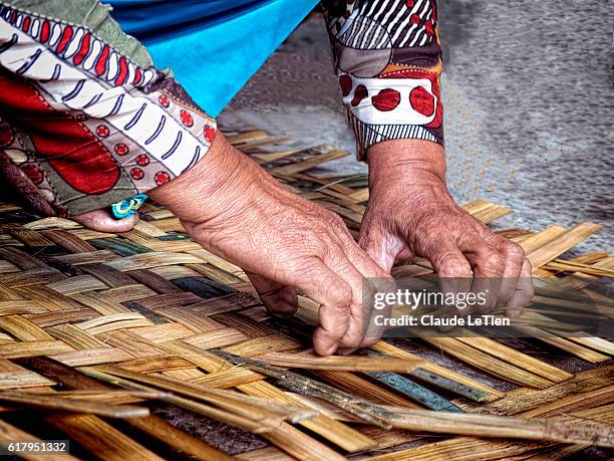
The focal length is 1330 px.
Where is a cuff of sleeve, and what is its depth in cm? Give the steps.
Position in the image: (393, 107)
Edge pixels: (347, 108), (441, 105)
Apparent size = sqrt((441 - 347)^2 + (108 - 105)^2) = 94 px
True size ≈ 10.0 cm
Depth = focal length * true size / apparent size = 1330 * 10.0 / 94 = 141.5 cm
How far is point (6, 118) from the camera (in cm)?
112.2
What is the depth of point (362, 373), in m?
1.132
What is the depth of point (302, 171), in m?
1.738
